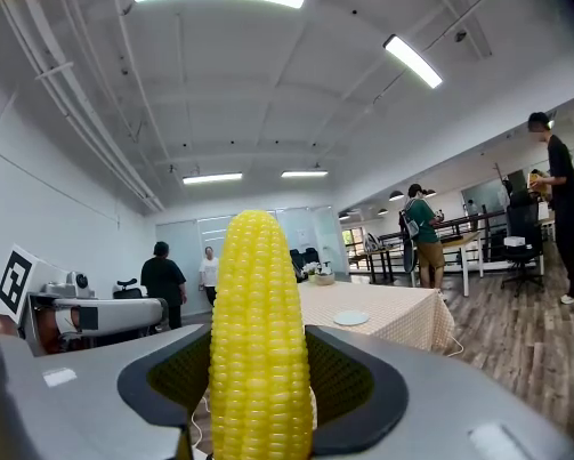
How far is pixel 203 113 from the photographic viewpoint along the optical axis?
2.485 metres

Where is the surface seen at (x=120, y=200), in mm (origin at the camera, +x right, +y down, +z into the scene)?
(-3072, -607, 2323)

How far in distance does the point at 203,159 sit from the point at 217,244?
6.733 ft

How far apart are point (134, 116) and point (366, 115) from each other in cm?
462.2

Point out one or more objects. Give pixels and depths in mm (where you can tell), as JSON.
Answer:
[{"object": "plate", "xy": [352, 316], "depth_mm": 713}, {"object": "yellow corn cob", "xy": [257, 354]}]

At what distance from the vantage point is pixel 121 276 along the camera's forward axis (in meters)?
1.988

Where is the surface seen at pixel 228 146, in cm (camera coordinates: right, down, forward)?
(-125.9, -189.6, 352.8)

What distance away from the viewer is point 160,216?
3545mm

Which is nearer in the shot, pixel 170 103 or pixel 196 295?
pixel 170 103

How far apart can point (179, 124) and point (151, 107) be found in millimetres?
630

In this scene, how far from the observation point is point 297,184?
17.264 ft

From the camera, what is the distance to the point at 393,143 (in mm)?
3545

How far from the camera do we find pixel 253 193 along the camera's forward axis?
4651 mm

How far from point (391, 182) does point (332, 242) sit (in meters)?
2.422

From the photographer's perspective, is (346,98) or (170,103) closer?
(170,103)

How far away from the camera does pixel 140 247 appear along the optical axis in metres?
2.893

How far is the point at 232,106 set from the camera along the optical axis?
255.7cm

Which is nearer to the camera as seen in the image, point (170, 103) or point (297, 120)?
point (170, 103)
